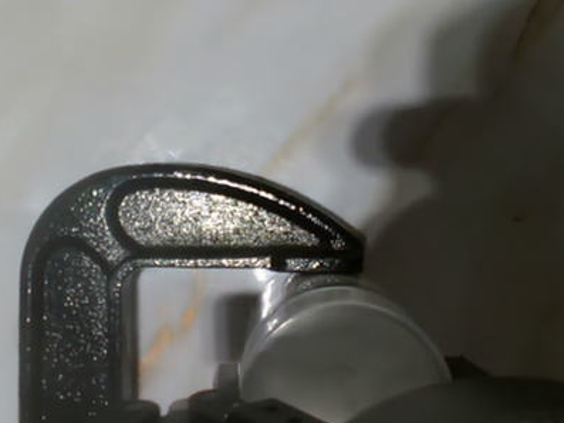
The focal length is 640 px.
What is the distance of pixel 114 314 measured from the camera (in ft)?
0.837

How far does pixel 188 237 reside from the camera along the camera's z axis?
0.838 feet

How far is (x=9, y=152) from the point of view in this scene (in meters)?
0.264

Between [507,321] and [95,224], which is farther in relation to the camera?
[507,321]

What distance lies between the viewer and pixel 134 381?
0.266m

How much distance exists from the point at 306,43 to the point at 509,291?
13.3cm

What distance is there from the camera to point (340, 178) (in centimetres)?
27.0

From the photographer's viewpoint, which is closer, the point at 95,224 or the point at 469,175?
the point at 95,224

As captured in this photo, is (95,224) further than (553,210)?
No

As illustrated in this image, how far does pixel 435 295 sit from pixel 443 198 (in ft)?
0.134

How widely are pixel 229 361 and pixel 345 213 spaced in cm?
8.0

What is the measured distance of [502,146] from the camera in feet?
0.893

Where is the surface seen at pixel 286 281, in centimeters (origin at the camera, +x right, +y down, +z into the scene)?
(0.2, 2.9, 26.1)

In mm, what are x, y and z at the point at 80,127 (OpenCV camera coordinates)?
(-85, -36, 265)

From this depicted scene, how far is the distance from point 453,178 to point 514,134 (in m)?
0.030

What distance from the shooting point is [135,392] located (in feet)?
0.876

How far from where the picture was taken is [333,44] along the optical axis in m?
0.268

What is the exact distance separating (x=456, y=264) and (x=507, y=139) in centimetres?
5.5

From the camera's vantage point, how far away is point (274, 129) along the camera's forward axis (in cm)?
26.8

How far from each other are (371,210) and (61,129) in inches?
5.28

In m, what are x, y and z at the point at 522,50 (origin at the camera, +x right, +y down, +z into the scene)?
(0.097, -0.065, 0.271)
